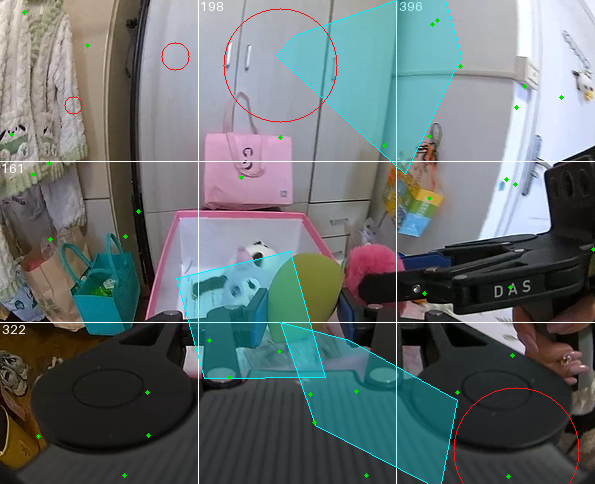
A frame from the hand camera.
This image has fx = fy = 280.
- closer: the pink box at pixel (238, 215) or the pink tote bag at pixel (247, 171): The pink box
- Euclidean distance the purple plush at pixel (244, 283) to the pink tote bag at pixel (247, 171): 66.4 cm
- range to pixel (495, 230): 77.4 cm
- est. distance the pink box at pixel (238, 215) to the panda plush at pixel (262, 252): 7.5 cm
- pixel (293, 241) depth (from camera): 46.2 cm
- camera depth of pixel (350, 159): 122.1 cm
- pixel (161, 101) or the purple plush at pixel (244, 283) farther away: Pixel (161, 101)
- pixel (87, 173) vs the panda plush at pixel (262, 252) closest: The panda plush at pixel (262, 252)
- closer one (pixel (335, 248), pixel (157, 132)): Pixel (157, 132)
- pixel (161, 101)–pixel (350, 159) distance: 83.6 cm
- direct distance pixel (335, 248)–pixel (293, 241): 98.8 cm
